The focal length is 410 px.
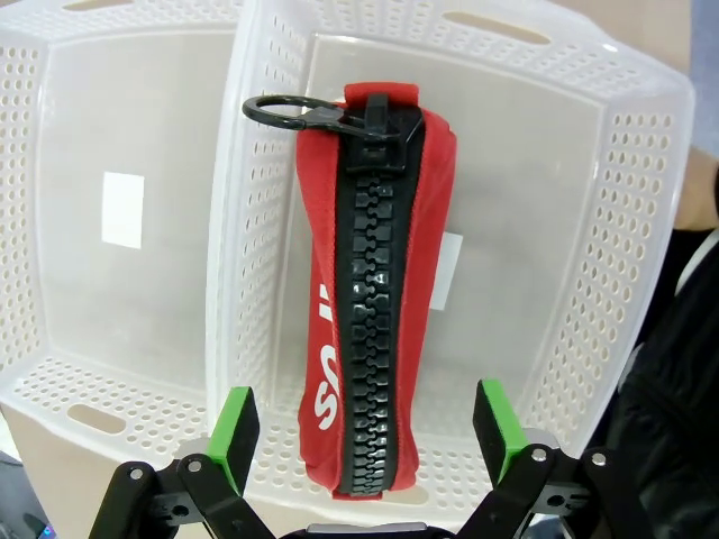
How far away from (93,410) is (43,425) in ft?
0.15

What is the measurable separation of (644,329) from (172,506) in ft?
1.28

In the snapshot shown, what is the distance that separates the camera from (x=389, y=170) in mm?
140

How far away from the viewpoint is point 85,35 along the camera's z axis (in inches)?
7.99

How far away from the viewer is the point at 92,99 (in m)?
0.22

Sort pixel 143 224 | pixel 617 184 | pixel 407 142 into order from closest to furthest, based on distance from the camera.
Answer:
pixel 407 142 < pixel 617 184 < pixel 143 224

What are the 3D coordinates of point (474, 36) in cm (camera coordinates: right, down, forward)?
(6.0, -12.5, 18.0)

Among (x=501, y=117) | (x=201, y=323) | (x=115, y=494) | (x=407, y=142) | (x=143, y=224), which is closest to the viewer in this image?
(x=115, y=494)

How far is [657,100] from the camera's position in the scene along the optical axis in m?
0.16

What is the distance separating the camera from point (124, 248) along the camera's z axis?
25.6 cm

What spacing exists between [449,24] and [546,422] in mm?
243

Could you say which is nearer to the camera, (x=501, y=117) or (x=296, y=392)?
(x=501, y=117)

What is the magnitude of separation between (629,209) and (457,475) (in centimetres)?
20.5

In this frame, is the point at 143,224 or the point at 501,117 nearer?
the point at 501,117

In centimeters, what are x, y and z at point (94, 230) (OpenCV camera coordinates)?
(-19.2, -3.4, 25.3)

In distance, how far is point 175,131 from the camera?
22.9cm

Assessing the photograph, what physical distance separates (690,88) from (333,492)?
277mm

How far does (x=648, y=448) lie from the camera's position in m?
0.28

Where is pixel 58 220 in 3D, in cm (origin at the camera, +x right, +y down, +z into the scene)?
(-23.1, -4.4, 25.2)

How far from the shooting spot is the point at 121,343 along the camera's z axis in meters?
0.28

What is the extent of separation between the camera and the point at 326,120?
0.459 ft

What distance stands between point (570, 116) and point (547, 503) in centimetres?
21.6

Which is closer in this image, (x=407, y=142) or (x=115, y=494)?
(x=115, y=494)
